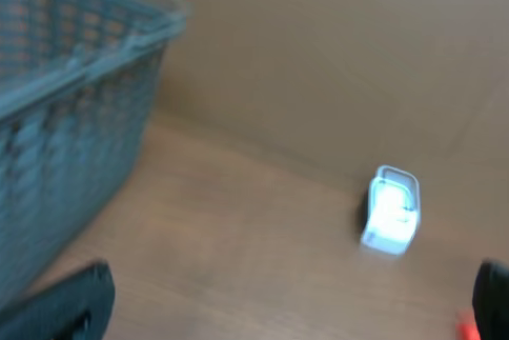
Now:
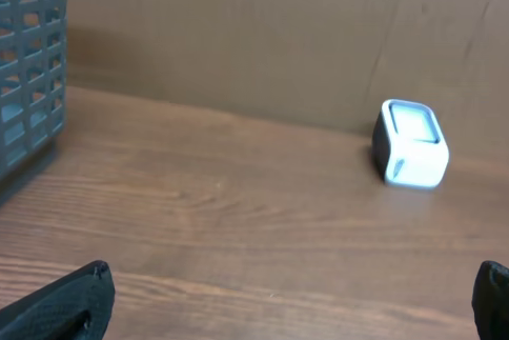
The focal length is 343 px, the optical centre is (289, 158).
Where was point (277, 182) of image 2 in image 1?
[279, 231]
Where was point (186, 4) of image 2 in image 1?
[237, 73]
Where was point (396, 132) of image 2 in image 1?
[375, 207]
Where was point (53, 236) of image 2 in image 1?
[125, 251]
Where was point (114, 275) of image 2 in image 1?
[162, 287]
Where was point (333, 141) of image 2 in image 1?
[331, 198]
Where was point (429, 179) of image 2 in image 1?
[395, 248]
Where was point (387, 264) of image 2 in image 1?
[342, 313]
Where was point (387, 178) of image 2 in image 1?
[362, 242]
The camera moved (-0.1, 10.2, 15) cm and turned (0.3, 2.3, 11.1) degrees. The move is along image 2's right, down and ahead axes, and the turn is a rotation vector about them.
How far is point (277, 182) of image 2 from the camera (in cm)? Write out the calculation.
In image 1: (279, 231)
Lens distortion: small
With the camera's turn undone = (279, 231) rotated by (-0.3, -2.3, -11.1) degrees = (280, 235)
Disparity in y = 235 − 182 = 53 px
Pixels from centre = 235 − 158 = 77 px
Depth = (focal length × move down − pixels from centre × move ahead) / disparity = (343 × 10.2 − 77 × 15) / 53 = (3498.6 − 1155) / 53 = 2343.6 / 53 = 44.2 cm
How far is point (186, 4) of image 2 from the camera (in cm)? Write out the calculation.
In image 1: (237, 73)
Lens distortion: small
With the camera's turn undone = (237, 73) rotated by (-0.3, -2.3, -11.1) degrees = (208, 87)
Disparity in y = 87 − 4 = 83 px
Pixels from centre = 87 − 158 = -71 px
Depth = (focal length × move down − pixels from centre × move ahead) / disparity = (343 × 10.2 − (-71) × 15) / 83 = (3498.6 − (-1065)) / 83 = 4563.6 / 83 = 55.0 cm
